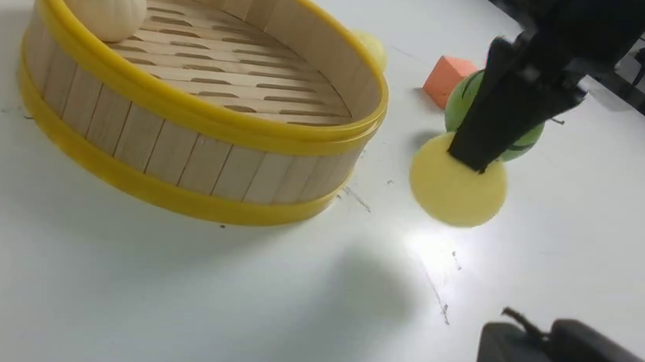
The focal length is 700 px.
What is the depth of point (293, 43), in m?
0.53
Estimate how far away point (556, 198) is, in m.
0.61
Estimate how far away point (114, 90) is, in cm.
35.0
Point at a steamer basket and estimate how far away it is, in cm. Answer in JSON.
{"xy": [218, 111], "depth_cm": 34.8}
